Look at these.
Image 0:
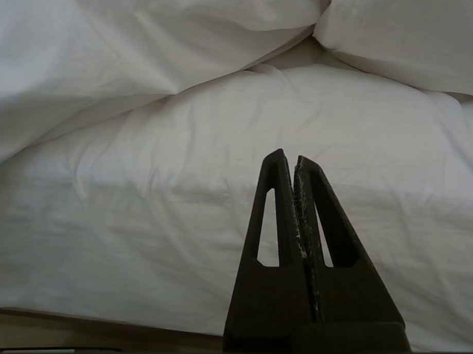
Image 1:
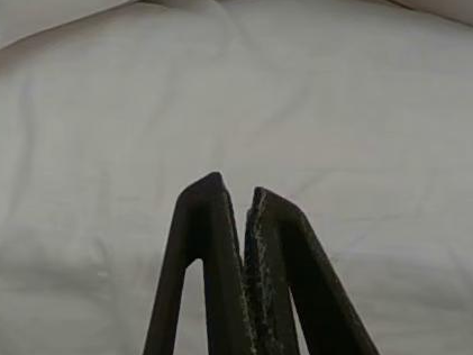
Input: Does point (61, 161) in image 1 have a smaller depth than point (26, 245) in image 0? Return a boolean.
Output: True
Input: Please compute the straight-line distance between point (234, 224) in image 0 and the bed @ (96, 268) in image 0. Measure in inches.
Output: 6.9 in
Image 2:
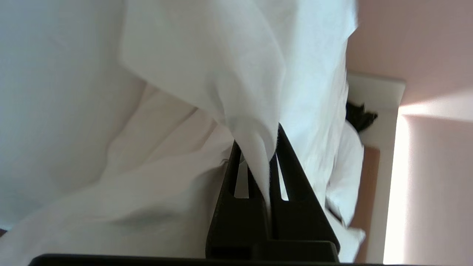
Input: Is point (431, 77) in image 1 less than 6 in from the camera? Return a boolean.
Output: False
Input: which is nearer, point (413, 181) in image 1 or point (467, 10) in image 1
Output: Point (413, 181) in image 1
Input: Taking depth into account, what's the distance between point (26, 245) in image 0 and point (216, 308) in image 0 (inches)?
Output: 8.2 in
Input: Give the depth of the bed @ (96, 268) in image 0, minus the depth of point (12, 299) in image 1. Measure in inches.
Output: 3.5 in
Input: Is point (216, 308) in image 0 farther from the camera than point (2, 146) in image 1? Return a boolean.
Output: True
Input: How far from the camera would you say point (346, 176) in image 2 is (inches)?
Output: 70.4 in
